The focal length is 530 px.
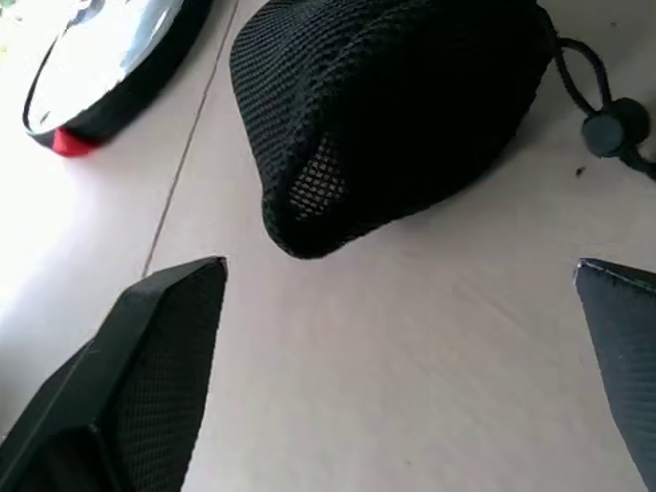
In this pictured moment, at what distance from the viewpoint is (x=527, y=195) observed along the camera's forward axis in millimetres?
148

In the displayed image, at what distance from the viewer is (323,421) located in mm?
161

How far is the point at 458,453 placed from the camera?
0.133 metres

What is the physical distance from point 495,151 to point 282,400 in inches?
4.11

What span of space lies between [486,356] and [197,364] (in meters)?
0.084

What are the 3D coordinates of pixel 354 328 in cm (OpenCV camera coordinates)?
(0.9, 2.6, 16.8)

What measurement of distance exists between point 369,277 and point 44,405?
0.120m

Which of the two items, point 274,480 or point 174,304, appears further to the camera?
point 274,480

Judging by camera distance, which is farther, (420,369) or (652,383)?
(420,369)

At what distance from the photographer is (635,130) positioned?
125mm

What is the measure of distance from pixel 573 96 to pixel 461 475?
10.3 centimetres

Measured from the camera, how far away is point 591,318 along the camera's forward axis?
0.097 metres

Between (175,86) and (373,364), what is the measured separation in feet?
0.800

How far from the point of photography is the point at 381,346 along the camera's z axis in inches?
6.29

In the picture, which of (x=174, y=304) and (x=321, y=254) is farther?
(x=321, y=254)

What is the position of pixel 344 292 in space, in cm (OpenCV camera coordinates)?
(0.5, 1.5, 17.5)

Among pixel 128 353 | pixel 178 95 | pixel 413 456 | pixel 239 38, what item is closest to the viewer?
pixel 128 353

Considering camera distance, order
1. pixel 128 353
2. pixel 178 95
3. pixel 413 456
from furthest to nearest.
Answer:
pixel 178 95
pixel 413 456
pixel 128 353

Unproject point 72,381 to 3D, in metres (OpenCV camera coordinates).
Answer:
(-0.030, 0.016, 0.063)

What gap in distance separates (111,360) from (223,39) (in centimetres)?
29.2

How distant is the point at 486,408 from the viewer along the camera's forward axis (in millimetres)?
133

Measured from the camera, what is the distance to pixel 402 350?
155mm

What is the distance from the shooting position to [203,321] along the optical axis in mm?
90
